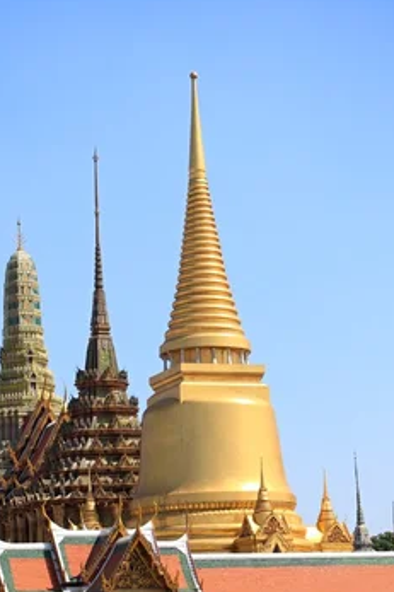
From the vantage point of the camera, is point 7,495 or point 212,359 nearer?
point 212,359

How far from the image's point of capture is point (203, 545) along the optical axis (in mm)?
59479

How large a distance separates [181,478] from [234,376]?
437cm

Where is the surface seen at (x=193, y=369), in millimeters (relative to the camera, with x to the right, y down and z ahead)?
(-123, 2661, 63092)

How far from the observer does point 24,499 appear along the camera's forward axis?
74.9m

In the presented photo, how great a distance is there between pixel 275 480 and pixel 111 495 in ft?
37.8

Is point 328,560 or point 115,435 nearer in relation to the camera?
point 328,560

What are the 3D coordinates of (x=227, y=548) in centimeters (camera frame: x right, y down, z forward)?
(105, 862, 5919)

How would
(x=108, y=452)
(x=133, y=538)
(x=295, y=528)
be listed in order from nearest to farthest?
(x=133, y=538)
(x=295, y=528)
(x=108, y=452)

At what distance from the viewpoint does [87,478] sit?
7150 centimetres

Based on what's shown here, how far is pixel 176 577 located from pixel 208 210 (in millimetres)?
26093

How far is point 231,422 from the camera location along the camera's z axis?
6254cm

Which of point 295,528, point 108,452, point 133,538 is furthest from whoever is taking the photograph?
point 108,452

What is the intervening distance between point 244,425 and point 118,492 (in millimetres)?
11416

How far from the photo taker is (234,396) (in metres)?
63.2

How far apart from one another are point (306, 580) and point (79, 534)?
609cm

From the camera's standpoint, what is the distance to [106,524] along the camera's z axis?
72.4 m

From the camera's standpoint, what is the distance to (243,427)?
62.6m

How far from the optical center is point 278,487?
6233 centimetres

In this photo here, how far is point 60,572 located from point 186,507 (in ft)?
62.4

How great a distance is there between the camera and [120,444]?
73972mm

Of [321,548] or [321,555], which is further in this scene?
[321,548]

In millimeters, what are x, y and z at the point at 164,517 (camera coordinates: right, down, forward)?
(-1138, 7817, 61070)
